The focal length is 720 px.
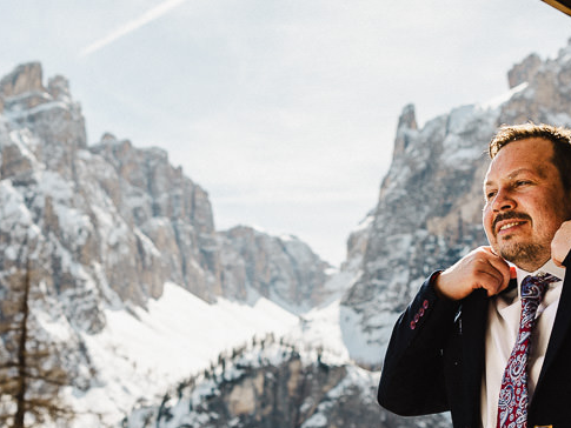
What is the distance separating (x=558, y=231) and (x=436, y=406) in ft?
1.92

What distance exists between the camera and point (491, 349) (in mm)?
1521

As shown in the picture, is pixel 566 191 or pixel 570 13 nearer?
pixel 566 191

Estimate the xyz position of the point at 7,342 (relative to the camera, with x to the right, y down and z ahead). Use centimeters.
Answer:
(-639, 296, 1646)

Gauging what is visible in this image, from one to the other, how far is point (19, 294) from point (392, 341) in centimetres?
1469

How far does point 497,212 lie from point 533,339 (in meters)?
0.29

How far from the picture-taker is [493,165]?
161 centimetres

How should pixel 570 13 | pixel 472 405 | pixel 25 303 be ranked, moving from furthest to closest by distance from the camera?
pixel 25 303, pixel 570 13, pixel 472 405

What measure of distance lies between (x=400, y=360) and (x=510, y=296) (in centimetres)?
28

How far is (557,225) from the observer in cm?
151

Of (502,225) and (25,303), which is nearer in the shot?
(502,225)

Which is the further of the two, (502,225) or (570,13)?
(570,13)

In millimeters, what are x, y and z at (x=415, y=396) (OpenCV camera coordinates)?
(304, 431, 1710)

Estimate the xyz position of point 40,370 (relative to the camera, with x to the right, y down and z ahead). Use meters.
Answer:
(-4.68, 3.00, 13.69)

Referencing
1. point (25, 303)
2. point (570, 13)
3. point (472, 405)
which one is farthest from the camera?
point (25, 303)

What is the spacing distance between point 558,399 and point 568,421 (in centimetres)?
4

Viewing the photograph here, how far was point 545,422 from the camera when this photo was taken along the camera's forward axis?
1.29 m

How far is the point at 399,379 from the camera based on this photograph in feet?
5.50

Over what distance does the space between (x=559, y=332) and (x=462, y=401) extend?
0.94ft

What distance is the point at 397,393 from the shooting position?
1.69m

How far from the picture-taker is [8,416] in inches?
472

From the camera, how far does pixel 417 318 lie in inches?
63.9

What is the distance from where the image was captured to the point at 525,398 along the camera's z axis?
1.33 meters
